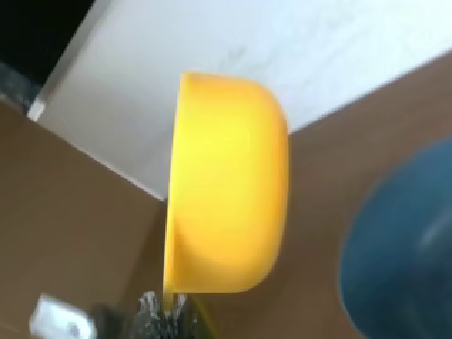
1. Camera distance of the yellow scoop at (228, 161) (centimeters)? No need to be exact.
9 cm
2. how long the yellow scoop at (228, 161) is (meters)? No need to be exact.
0.05 m
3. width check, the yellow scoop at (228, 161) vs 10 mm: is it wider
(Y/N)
Y
